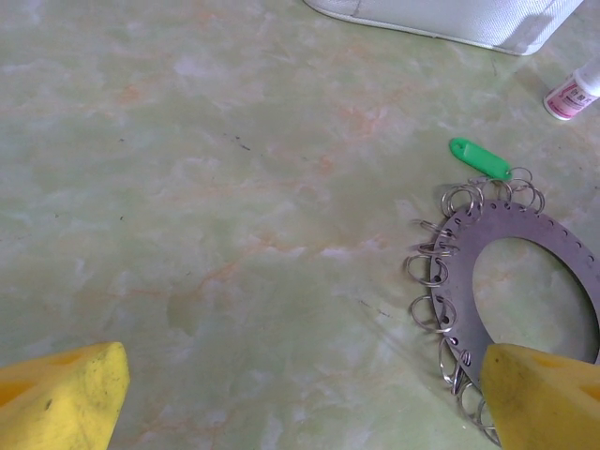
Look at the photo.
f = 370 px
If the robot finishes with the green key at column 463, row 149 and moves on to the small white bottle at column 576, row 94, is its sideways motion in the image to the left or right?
right
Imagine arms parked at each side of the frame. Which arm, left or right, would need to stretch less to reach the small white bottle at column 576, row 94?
right
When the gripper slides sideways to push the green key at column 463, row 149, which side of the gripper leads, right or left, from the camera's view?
right
